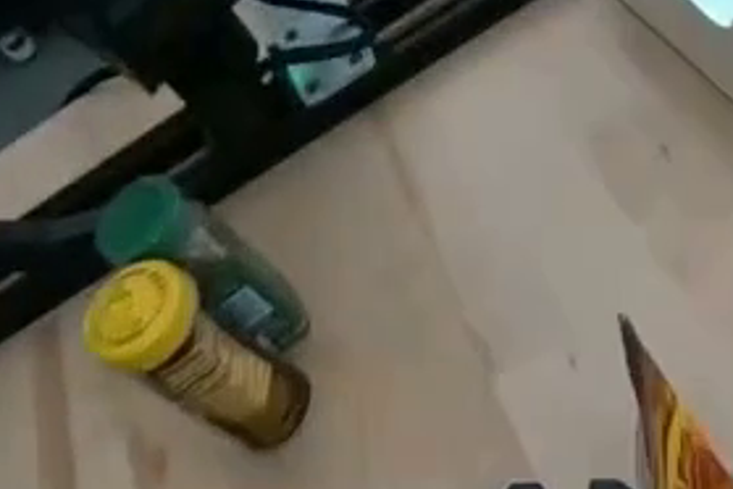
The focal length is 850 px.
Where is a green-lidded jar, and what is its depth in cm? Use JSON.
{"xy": [153, 227], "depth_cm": 36.8}
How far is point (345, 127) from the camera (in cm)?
51.1
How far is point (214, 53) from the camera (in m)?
0.46
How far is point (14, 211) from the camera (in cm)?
59.6
